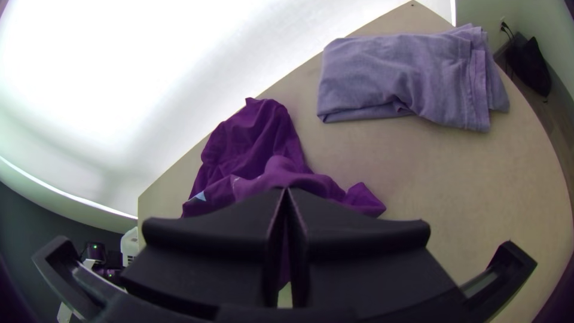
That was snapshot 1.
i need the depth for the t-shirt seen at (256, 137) ~15.0 inches.
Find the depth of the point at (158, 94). ~17.3 inches.
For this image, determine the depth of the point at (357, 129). ~12.3 inches.
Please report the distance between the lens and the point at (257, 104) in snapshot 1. ~15.5 inches.
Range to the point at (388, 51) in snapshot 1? ~10.9 inches.
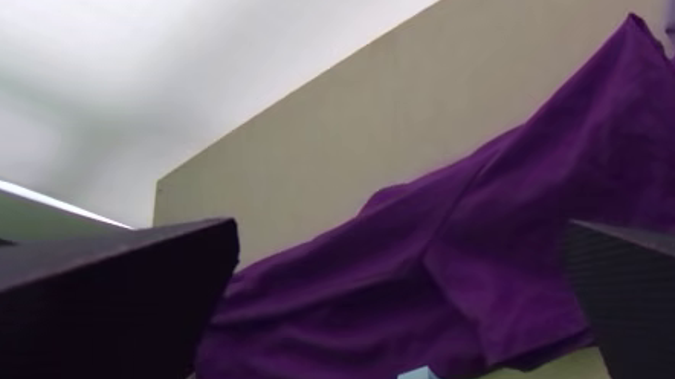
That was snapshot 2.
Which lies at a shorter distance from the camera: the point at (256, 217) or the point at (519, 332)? The point at (519, 332).
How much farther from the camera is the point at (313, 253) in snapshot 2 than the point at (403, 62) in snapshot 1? 9.3 inches.
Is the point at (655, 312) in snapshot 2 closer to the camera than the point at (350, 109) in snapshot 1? Yes.
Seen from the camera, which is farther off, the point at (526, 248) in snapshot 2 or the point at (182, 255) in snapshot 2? The point at (526, 248) in snapshot 2.
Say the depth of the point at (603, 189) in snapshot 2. ~11.9 inches.
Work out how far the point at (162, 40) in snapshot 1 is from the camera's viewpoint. ~13.4 inches.
